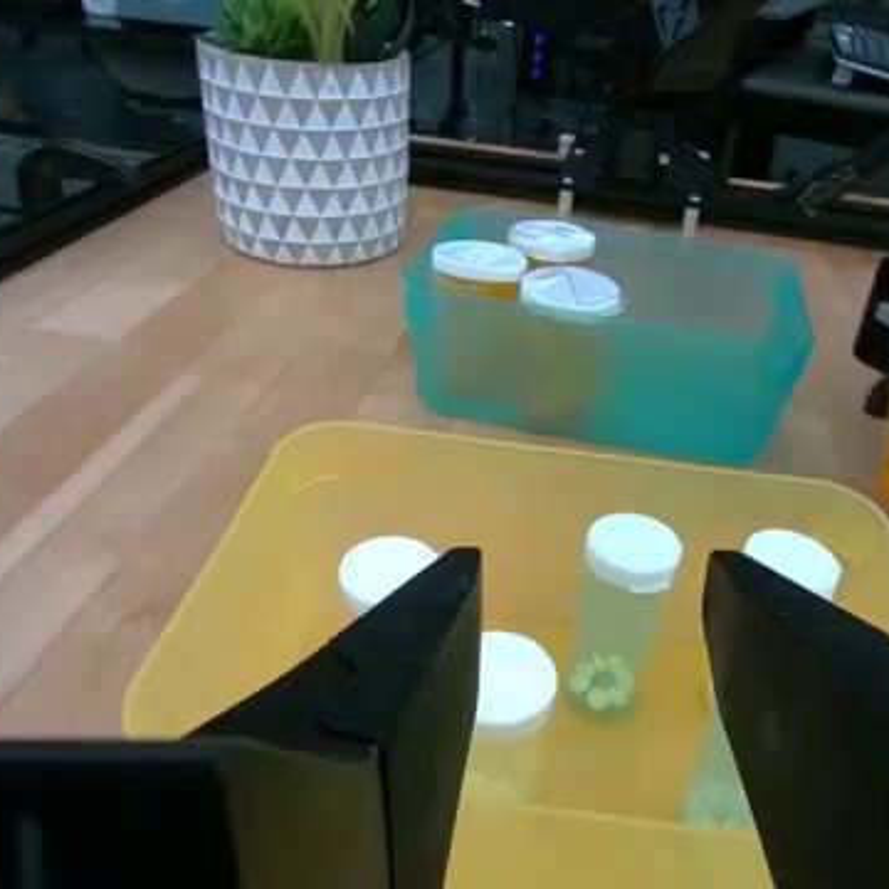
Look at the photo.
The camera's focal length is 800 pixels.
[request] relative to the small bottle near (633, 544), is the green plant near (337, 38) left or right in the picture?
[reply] Left.
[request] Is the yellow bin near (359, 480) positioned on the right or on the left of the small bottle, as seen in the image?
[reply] Left.
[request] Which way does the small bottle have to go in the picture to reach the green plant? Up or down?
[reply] Up.
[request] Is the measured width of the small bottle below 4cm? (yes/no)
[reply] Yes.
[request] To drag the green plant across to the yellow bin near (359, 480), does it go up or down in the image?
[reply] Down.
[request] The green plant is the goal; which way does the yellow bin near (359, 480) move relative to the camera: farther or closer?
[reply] Farther.
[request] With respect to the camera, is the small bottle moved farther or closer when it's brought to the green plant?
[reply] Farther.
